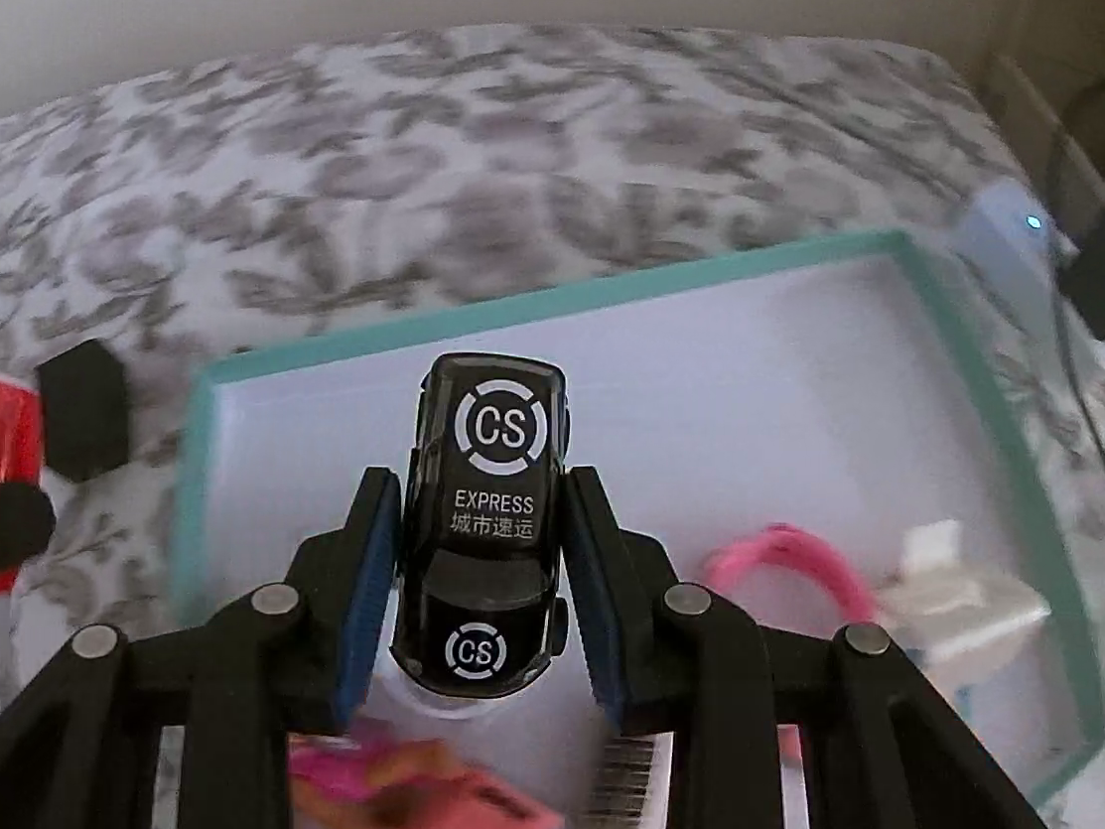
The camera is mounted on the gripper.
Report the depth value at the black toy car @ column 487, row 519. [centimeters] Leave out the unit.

10.1

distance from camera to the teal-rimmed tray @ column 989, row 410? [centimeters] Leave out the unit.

16.5

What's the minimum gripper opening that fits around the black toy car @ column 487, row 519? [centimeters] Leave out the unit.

2.7

